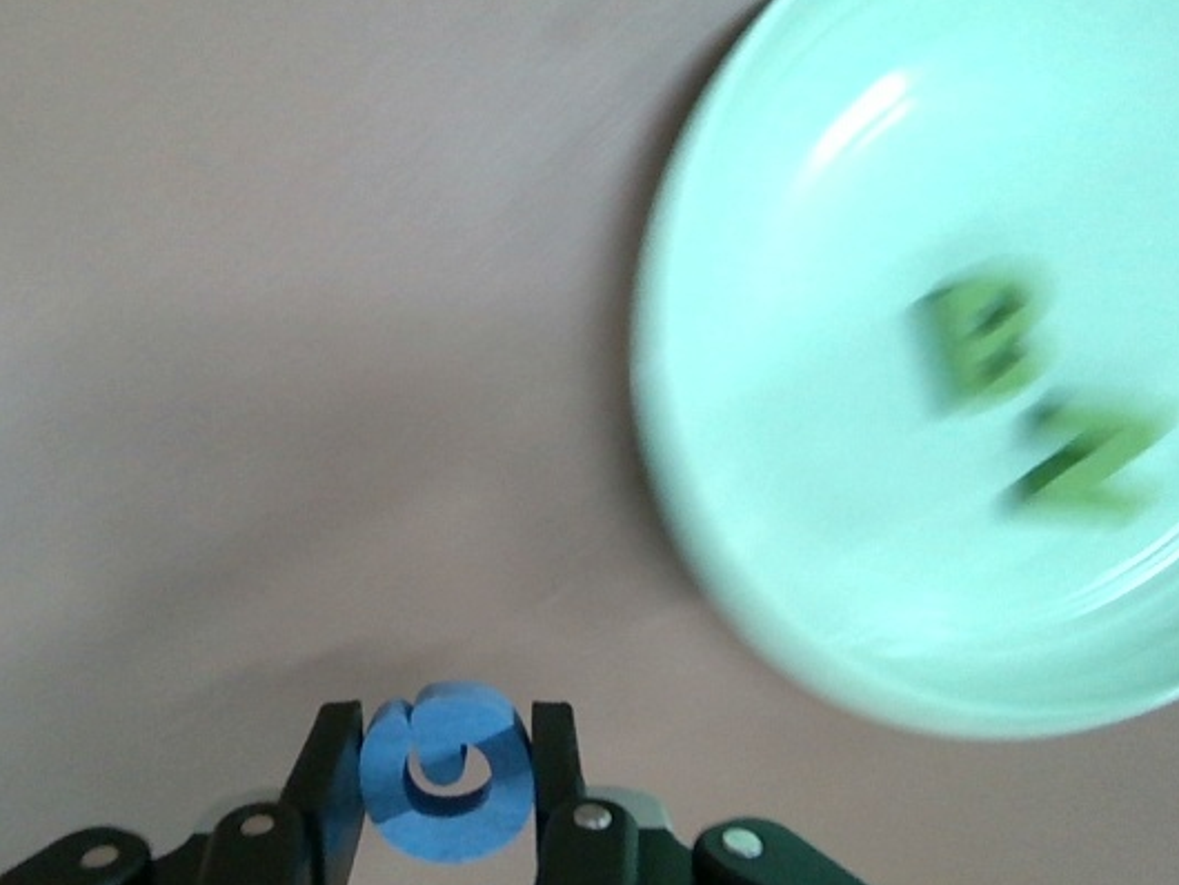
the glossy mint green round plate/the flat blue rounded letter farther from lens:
the glossy mint green round plate
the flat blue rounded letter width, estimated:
1.1 inches
